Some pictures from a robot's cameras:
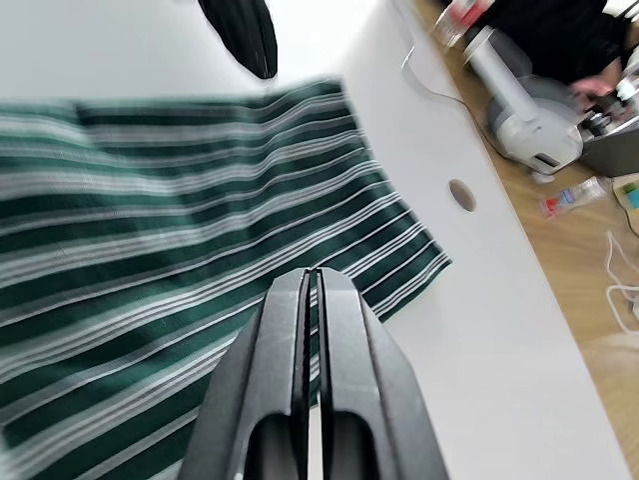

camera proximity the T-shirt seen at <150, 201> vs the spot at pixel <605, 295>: T-shirt seen at <150, 201>
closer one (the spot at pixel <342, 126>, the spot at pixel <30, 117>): spot at pixel <30, 117>
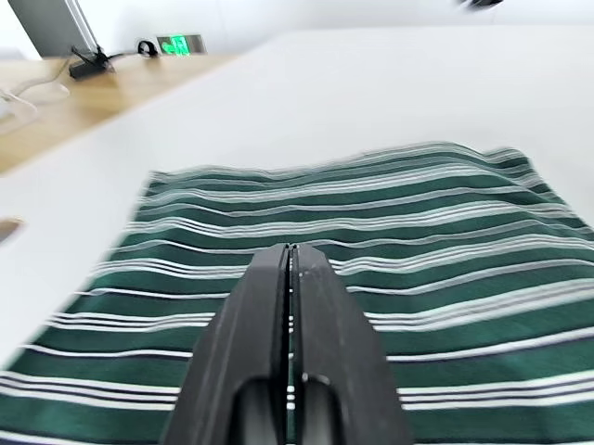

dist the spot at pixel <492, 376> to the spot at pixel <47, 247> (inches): 12
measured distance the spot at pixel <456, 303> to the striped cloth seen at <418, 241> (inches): 2
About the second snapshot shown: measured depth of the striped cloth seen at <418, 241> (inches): 7
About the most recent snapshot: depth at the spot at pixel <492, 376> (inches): 5
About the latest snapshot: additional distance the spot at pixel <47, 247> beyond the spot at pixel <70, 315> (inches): 2
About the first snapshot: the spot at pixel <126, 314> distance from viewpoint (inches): 6
